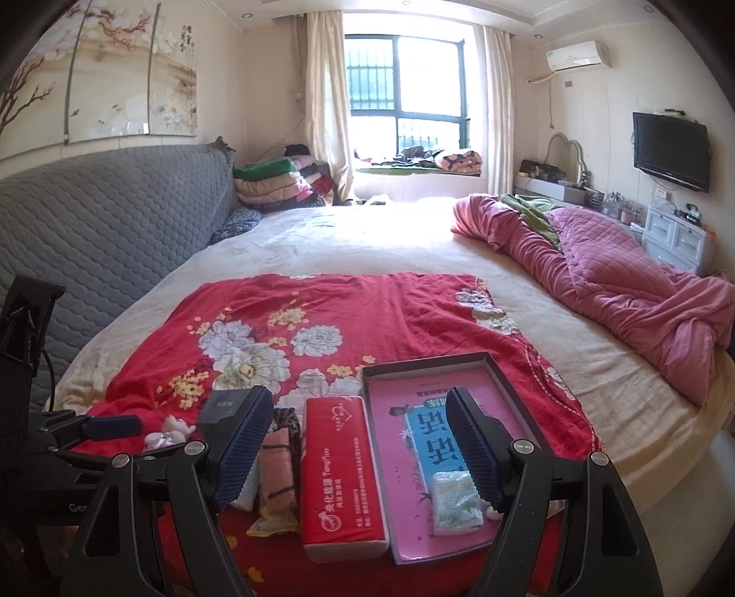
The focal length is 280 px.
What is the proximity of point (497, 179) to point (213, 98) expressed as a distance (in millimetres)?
2829

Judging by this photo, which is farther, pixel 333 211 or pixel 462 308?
pixel 333 211

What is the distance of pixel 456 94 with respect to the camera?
2.749m

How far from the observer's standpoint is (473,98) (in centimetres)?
248.7

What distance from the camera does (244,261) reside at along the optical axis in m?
0.985

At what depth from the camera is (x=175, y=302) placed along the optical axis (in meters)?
0.726

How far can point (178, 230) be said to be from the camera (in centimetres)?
106.7

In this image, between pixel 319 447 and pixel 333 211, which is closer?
pixel 319 447

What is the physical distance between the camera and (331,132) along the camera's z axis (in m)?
2.297

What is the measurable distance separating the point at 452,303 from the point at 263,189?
1.680 meters

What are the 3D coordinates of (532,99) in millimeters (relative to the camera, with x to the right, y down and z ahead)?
(1968, -2492, 2114)

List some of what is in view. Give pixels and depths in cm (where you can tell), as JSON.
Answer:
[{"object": "pink quilt", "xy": [643, 284]}, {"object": "cream bed", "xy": [367, 248], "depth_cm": 104.1}]

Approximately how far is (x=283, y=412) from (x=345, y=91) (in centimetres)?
289.4

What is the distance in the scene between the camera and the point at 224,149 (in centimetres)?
159.8

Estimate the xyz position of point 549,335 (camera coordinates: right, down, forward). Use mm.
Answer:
(420, 47, 535)

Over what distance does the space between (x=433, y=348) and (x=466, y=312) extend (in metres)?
0.155

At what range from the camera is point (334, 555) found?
0.190m
